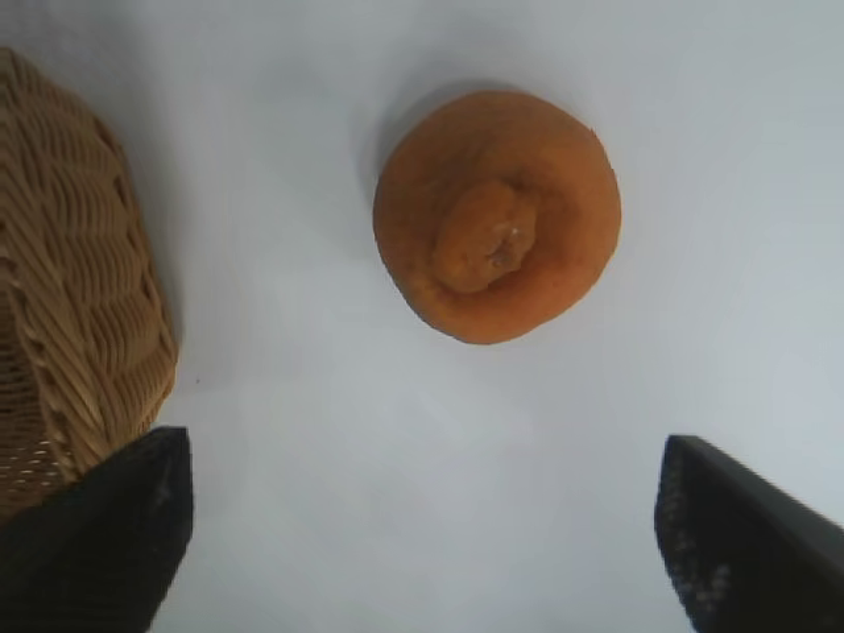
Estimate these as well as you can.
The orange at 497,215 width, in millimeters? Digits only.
81
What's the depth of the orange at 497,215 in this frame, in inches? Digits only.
7.6
